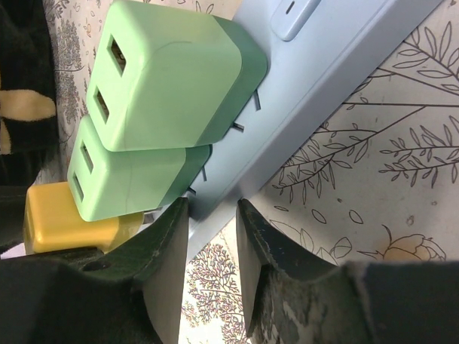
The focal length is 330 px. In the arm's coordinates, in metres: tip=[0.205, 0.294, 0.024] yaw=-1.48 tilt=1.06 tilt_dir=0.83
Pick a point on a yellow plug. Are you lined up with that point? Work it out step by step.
Yellow plug: at (57, 231)
Where the gripper would land, going straight down: (213, 206)
Gap right in the picture ≈ -0.020 m
Gap up in the picture ≈ -0.001 m
Picture right, in the arm's axes = (cos(yaw), sin(yaw)) = (cos(-1.48), sin(-1.48)) = (0.091, -0.996)
Picture up, in the arm's axes = (-sin(yaw), cos(yaw)) = (0.996, 0.091)
Move = gap right · picture right + gap up · picture up = -0.020 · (0.091, -0.996) + (-0.001) · (0.996, 0.091) = (-0.003, 0.020) m
Goal = tip + move = (0.205, 0.294) + (-0.003, 0.020) = (0.202, 0.314) m
Length of the move = √((-0.003)² + 0.020²) = 0.02022 m
Lined up (within 0.02 m)? 0.02022 ≥ 0.02, so no
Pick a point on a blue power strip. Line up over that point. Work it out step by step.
Blue power strip: at (346, 35)
Where the gripper would land, going straight down: (213, 206)
Gap right in the picture ≈ 0.065 m
Gap up in the picture ≈ 0.063 m
Picture right, in the arm's axes = (cos(yaw), sin(yaw)) = (cos(-1.48), sin(-1.48)) = (0.091, -0.996)
Picture up, in the arm's axes = (-sin(yaw), cos(yaw)) = (0.996, 0.091)
Move = gap right · picture right + gap up · picture up = 0.065 · (0.091, -0.996) + 0.063 · (0.996, 0.091) = (0.069, -0.059) m
Goal = tip + move = (0.205, 0.294) + (0.069, -0.059) = (0.274, 0.235) m
Length of the move = √(0.069² + (-0.059)²) = 0.091 m
Lined up before moving (within 0.02 m)? 0.091 ≥ 0.02, so no
